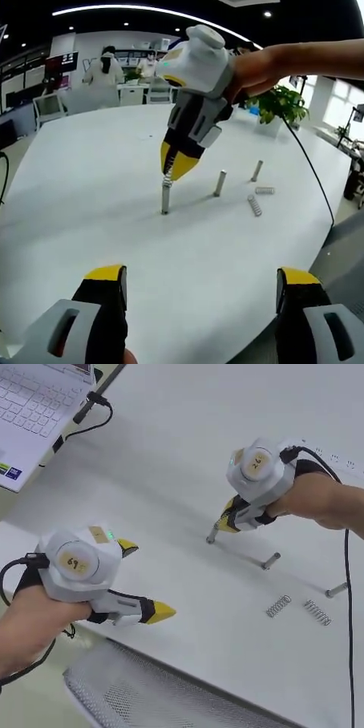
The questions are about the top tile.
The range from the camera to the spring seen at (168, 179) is 25 centimeters.
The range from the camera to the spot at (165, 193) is 26 centimeters.
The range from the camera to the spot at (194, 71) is 15 centimeters.
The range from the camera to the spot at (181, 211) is 30 centimeters.
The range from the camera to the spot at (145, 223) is 27 centimeters.
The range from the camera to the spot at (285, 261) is 22 centimeters.
